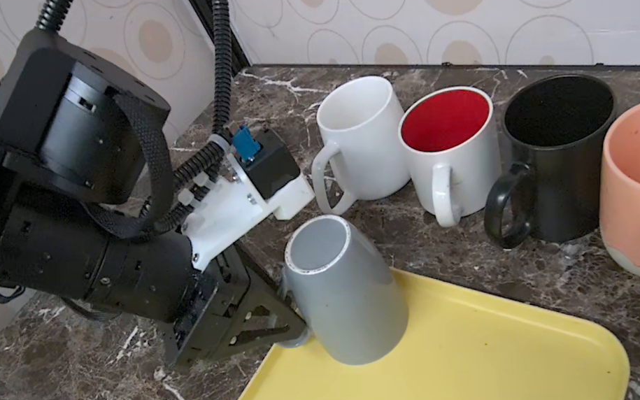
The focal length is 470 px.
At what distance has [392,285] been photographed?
366mm

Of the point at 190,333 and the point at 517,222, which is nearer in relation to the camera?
the point at 190,333

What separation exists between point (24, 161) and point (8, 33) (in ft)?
1.749

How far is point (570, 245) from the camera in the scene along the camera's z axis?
0.373m

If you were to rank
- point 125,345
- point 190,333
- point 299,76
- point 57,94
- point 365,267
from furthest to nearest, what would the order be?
1. point 299,76
2. point 125,345
3. point 365,267
4. point 190,333
5. point 57,94

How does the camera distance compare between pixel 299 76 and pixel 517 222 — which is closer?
pixel 517 222

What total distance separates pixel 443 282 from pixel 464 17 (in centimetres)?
35.7

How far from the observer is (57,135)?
0.797 feet

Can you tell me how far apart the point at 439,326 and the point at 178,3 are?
697mm

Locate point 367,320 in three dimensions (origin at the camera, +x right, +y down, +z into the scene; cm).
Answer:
(3.8, 8.8, 35.0)

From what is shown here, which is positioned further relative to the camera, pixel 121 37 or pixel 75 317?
pixel 121 37

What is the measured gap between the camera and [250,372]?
1.375ft

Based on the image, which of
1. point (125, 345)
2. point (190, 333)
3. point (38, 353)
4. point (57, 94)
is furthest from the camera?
point (38, 353)

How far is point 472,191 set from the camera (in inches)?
16.36

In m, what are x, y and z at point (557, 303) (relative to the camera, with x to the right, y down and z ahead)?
(0.186, 0.076, 0.343)

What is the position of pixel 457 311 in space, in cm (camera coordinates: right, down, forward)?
(11.4, 8.7, 37.0)

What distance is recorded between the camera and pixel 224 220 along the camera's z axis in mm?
309

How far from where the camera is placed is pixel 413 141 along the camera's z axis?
448 millimetres

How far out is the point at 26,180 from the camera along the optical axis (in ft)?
0.820

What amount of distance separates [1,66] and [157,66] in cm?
22.0

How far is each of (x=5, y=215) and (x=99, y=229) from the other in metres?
0.043

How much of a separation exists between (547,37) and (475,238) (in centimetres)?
28.4

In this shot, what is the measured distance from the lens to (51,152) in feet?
0.801
